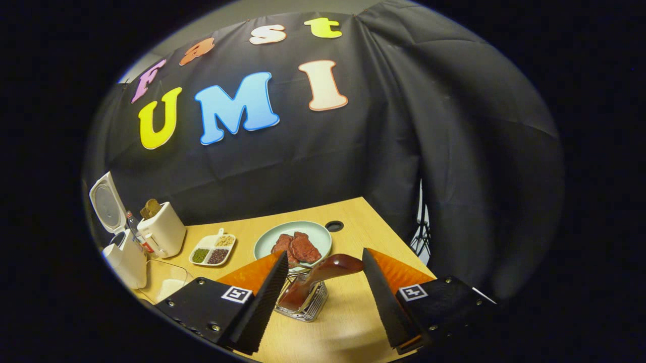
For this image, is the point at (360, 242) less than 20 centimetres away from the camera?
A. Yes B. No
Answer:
B. No
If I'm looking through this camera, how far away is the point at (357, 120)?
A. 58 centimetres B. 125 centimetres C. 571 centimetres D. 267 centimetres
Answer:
A. 58 centimetres
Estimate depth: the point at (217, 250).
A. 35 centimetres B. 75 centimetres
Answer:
A. 35 centimetres
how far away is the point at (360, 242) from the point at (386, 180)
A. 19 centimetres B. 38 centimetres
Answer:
B. 38 centimetres
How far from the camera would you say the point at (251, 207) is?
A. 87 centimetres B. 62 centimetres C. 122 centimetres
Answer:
B. 62 centimetres
